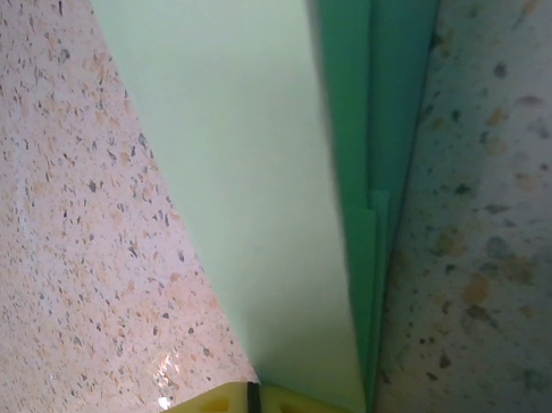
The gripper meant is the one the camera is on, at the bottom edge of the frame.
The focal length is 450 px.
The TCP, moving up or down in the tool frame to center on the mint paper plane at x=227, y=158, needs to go 5.4 centimeters up.
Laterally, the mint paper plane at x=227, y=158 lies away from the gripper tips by 0.5 centimeters left.
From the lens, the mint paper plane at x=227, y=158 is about 6.7 centimeters away.
